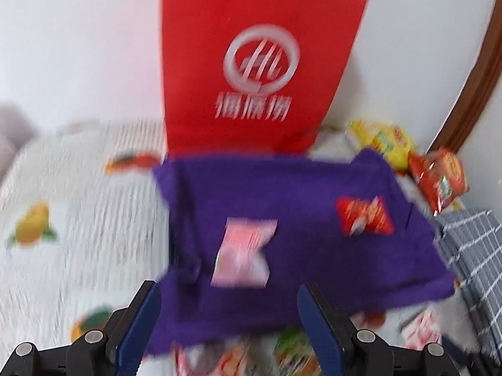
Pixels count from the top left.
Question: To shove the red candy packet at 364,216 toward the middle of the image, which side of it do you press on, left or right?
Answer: right

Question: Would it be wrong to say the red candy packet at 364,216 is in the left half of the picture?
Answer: yes

